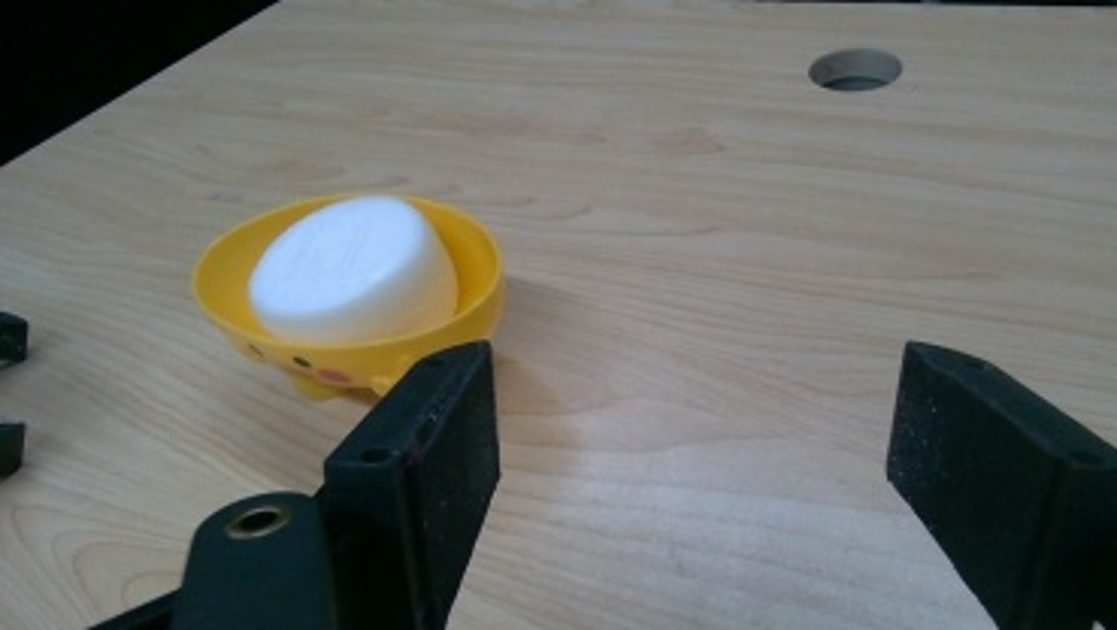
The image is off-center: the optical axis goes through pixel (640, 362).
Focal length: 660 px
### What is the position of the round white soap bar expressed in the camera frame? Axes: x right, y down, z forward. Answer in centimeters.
[-8.9, -2.5, 20.6]

